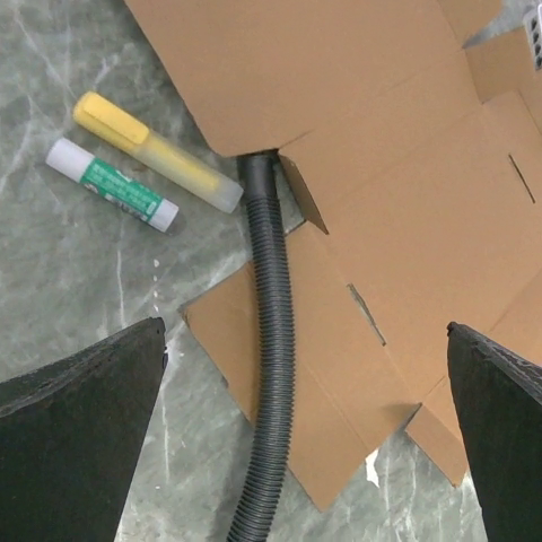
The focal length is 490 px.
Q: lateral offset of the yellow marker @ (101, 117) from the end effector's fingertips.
13.6 centimetres to the left.
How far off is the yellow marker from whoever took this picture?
It's roughly 30.4 centimetres from the lens.
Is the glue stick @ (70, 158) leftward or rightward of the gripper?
Looks like left.
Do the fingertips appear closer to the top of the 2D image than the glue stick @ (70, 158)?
No.
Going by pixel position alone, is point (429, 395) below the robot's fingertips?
Yes.
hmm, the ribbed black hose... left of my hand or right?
The ribbed black hose? left.
